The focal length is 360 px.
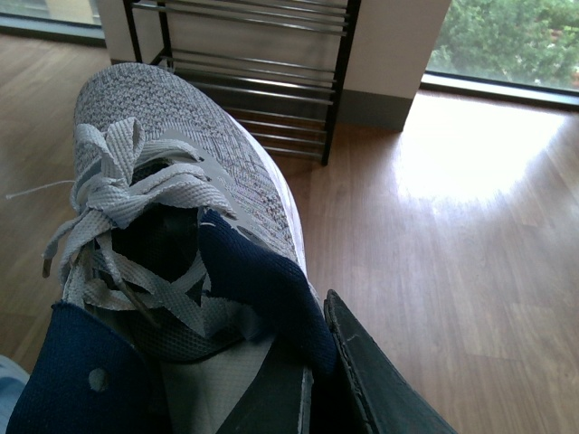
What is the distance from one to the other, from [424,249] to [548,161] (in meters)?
0.67

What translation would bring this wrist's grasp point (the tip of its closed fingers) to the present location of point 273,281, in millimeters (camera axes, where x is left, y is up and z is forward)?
(11, 10, -25)

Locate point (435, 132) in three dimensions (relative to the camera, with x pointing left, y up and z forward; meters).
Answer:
(-0.492, 0.300, 1.210)

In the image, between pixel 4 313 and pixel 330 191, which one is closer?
pixel 4 313

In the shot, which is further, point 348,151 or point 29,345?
point 348,151

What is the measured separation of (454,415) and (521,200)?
2.234ft

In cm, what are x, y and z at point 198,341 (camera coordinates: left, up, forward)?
(2.8, -3.7, 11.1)

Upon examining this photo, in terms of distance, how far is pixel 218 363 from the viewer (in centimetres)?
10.5

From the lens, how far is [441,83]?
1395 millimetres

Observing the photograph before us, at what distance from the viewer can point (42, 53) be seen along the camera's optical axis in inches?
50.88

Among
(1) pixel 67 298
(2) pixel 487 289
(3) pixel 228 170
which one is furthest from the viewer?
(2) pixel 487 289

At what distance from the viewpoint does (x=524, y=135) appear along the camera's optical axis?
4.134 ft

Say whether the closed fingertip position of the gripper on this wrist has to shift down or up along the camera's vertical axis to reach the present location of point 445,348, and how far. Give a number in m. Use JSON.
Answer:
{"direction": "down", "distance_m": 0.217}

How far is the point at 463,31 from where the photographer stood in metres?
1.36

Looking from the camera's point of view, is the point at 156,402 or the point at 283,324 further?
the point at 156,402

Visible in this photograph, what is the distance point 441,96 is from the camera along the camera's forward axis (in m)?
1.40

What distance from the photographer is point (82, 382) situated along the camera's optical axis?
89 millimetres

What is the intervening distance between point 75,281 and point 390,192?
0.93 metres

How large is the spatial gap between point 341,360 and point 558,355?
32.63 inches

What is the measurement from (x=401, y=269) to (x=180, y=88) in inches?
27.57

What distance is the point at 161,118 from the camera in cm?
16.8

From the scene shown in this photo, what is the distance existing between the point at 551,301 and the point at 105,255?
928 millimetres

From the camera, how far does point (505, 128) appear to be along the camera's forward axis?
1278 mm

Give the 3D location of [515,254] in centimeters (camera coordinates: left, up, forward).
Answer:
(-54.2, -8.0, 85.9)

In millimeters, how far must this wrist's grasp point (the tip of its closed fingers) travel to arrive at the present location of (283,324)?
28

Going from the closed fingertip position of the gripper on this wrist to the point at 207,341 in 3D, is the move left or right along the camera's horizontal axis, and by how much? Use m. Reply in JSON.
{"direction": "left", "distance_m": 0.033}

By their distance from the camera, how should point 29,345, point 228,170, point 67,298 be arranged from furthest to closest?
point 29,345 > point 228,170 > point 67,298
